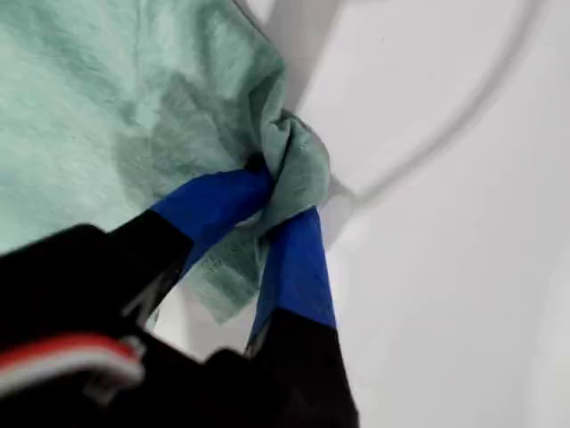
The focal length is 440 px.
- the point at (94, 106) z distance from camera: 6.1 inches
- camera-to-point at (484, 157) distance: 6.3 inches
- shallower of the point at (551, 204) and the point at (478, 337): the point at (551, 204)
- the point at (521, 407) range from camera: 8.6 inches
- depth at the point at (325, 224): 7.3 inches
